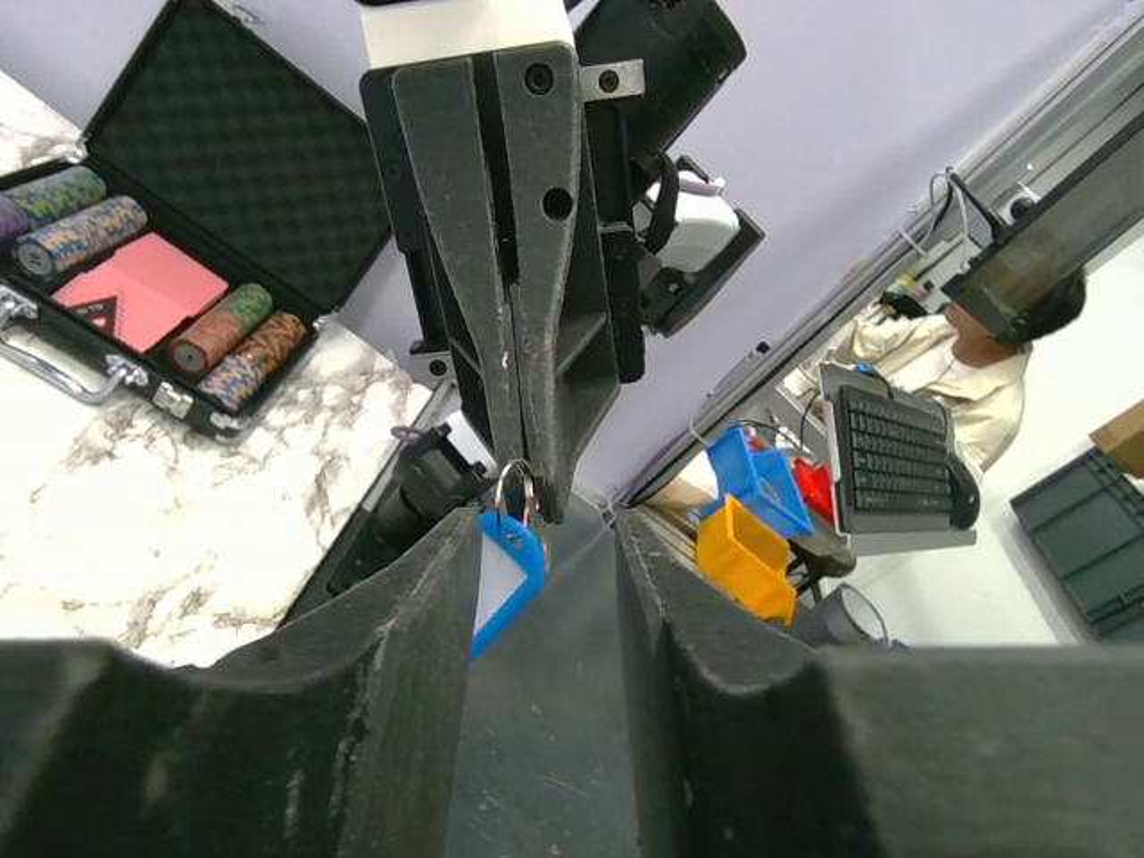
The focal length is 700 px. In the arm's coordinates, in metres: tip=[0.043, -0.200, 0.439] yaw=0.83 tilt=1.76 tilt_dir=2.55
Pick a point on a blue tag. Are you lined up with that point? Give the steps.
Blue tag: pixel (513, 553)
Where the gripper would land, going straight down: (527, 544)
Offset right in the picture ≈ -0.001 m
Offset up in the picture ≈ -0.001 m
Picture right, in the arm's axes = (cos(yaw), sin(yaw)) = (cos(0.83), sin(0.83)) = (0.675, 0.738)
Picture up, in the arm's axes = (-sin(yaw), cos(yaw)) = (-0.738, 0.675)
Move = offset right · picture right + offset up · picture up = -0.001 · (0.675, 0.738) + (-0.001) · (-0.738, 0.675) = (0.000, -0.001) m
Target = tip + move = (0.043, -0.200) + (0.000, -0.001) = (0.043, -0.201) m
Distance to move = √(0.000² + (-0.001)²) = 0.001 m
Lined up (within 0.02 m)? 0.001 < 0.02, so yes
